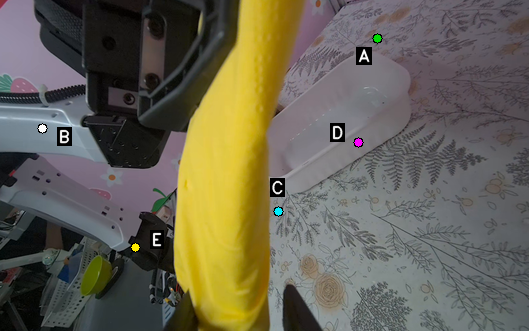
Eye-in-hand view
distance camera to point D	0.337m
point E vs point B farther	Point E
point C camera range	0.412m
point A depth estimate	0.510m
